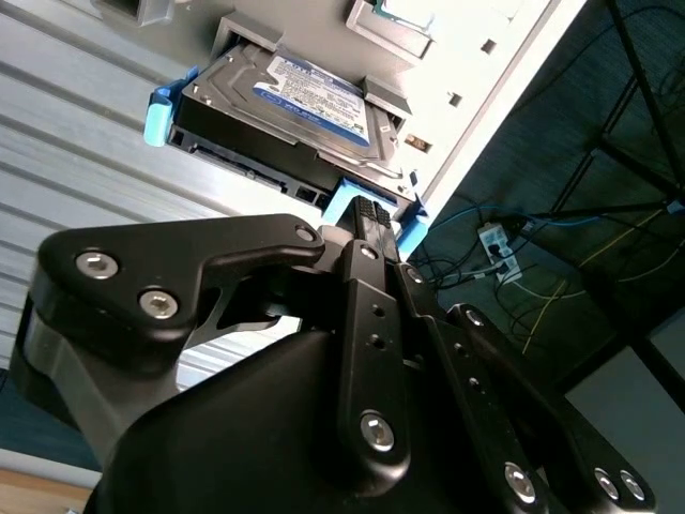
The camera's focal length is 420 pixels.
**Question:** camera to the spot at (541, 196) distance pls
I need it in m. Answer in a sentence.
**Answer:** The estimated depth of the spot at (541, 196) from the camera is 1.245 m.

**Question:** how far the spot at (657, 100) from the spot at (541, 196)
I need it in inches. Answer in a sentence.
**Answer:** Measured point to point, the spot at (657, 100) and the spot at (541, 196) are 14.3 in apart.

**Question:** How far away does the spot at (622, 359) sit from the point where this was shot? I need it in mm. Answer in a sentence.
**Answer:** The spot at (622, 359) has a depth from the camera of 1492 mm.

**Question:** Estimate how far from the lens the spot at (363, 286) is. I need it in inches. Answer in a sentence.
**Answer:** From the lens, the spot at (363, 286) is about 3.9 in away.

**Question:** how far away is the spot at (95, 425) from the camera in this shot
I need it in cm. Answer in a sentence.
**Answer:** The z-distance from the camera to the spot at (95, 425) is 6.6 cm.

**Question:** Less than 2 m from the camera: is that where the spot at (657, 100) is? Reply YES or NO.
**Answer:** YES

